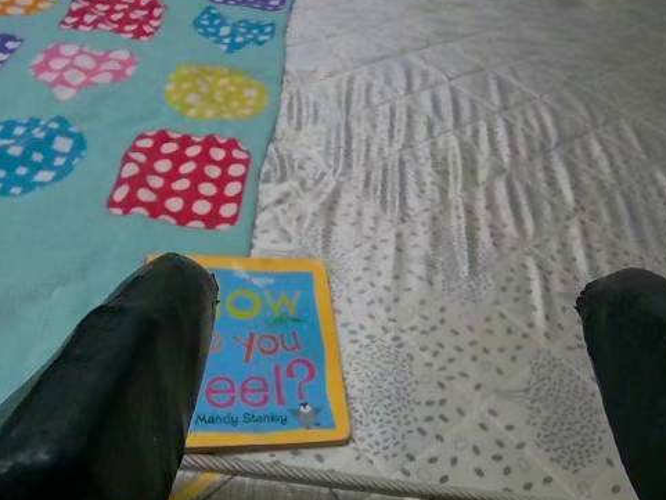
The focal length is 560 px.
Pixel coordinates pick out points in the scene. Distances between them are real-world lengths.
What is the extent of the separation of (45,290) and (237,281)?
0.157 meters

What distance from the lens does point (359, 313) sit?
51.4cm

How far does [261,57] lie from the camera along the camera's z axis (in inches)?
31.50

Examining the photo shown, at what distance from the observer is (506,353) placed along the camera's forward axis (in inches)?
19.62

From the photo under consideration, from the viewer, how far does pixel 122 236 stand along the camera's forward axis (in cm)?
53.4

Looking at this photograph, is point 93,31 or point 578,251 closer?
point 578,251

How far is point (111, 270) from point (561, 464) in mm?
407

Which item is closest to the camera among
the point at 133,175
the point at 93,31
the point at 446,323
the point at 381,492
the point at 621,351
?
the point at 621,351

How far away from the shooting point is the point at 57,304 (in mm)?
469

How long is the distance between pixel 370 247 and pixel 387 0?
61.3 cm

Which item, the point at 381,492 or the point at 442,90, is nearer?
the point at 381,492

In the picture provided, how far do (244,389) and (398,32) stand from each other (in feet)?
2.247

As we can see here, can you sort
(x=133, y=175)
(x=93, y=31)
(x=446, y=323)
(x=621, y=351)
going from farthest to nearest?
(x=93, y=31) → (x=133, y=175) → (x=446, y=323) → (x=621, y=351)

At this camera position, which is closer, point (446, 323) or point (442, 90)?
point (446, 323)

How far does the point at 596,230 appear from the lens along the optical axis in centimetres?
63.4

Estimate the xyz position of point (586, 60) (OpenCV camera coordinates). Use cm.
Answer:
(42.8, -32.0, 95.0)

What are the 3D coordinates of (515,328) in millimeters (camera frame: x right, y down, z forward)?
(170, 74, 520)

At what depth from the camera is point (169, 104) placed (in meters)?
0.691

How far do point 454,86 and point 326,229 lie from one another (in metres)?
0.369

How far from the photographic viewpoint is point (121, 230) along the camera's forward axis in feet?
1.768

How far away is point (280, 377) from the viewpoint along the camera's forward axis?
1.486 feet

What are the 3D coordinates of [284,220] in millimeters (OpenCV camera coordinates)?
(-49, -29, 585)

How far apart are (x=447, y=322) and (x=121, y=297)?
18.15 inches
